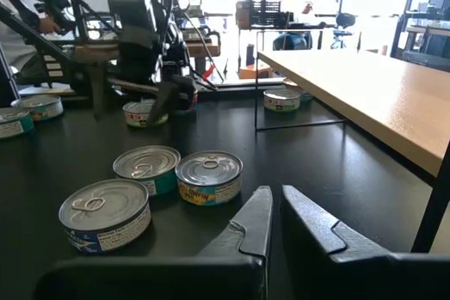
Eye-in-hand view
Q: Report the distance the short teal-labelled silver-lidded tuna tin at pixel (145, 164) lies ahead of the fingertips along the gripper's heading. Report lengths in cm. A rough figure will do.
A: Roughly 24 cm.
Q: The short teal-labelled silver-lidded tuna tin at pixel (145, 164), left of the hand or right of it?
A: The answer is left.
